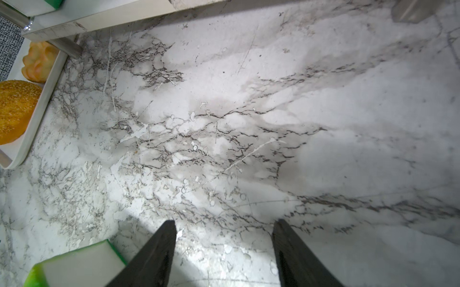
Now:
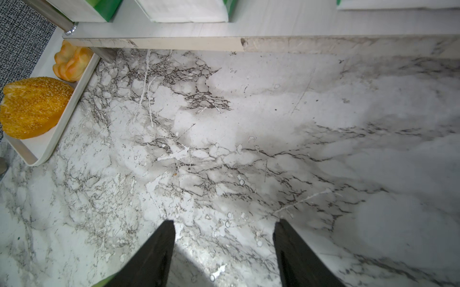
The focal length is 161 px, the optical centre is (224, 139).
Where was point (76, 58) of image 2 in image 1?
[42, 57]
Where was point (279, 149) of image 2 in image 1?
[227, 109]
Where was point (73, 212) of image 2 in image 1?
[47, 207]
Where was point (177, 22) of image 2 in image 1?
out of view
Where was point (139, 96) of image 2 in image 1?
[102, 85]
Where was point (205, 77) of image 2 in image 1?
[161, 55]
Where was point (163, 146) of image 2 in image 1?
[125, 128]
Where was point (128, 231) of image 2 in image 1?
[95, 215]
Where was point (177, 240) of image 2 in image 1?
[139, 214]
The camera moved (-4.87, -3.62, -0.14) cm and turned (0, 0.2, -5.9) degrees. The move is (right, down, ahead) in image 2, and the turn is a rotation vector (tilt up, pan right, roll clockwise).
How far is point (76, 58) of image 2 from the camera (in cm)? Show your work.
Same point in image 1: (42, 57)
Lens distortion: small, but non-square pixels can throw off triangulation
Depth ≈ 30.5 cm
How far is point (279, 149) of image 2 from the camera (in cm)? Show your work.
Same point in image 1: (227, 109)
Lens distortion: small
With the camera's turn undone = (227, 109) rotated by (0, -0.2, 5.9) degrees = (230, 109)
Disparity in x = 230 − 279 = -49 px
Pixels from centre = 230 − 224 = 6 px
Depth = (focal length × move right − pixels from centre × move ahead) / disparity = (161 × (-4.87) − 6 × (-0.14)) / (-49) = (-784.07 − (-0.84)) / (-49) = -783.23 / (-49) = 16.0 cm
